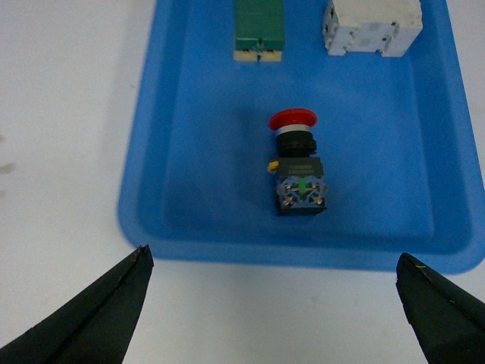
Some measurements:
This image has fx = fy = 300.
Do you see a blue tray anywhere?

yes

Give the pixel coordinates of the green block. Don't guess: give "NOT_FOUND" if it isn't shown.

column 258, row 31

Give the pixel coordinates of the white block. Don't guess: give "NOT_FOUND" if it isn't shown.

column 371, row 26

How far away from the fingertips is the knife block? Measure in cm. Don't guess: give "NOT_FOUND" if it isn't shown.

NOT_FOUND

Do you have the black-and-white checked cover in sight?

no

